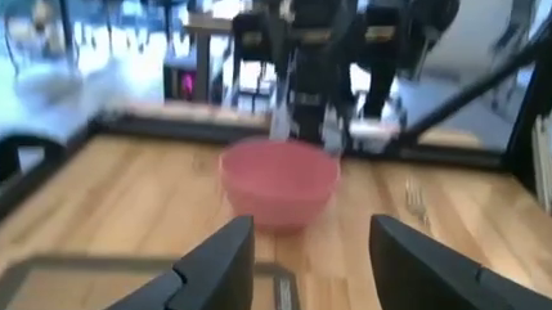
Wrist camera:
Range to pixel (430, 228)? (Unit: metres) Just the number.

0.555

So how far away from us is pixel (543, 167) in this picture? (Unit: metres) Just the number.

0.645

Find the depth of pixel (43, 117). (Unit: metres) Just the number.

2.925

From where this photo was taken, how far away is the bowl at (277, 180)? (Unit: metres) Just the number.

0.575

